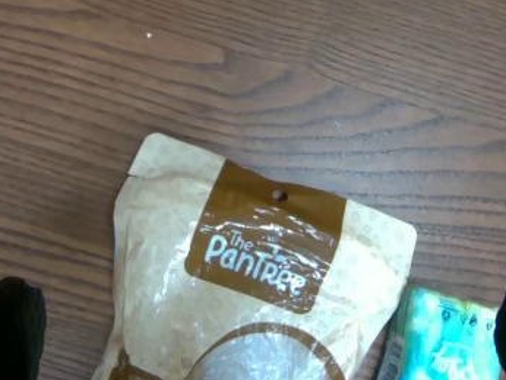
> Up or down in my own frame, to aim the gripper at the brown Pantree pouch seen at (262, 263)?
down
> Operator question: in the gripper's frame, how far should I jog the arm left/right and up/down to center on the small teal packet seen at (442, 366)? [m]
right by 0.086 m, then down by 0.128 m
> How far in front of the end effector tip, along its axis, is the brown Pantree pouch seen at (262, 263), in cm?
approximately 10.9 cm
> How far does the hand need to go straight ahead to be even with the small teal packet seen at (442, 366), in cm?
approximately 8.7 cm
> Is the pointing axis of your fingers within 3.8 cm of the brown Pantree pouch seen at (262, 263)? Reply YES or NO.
NO
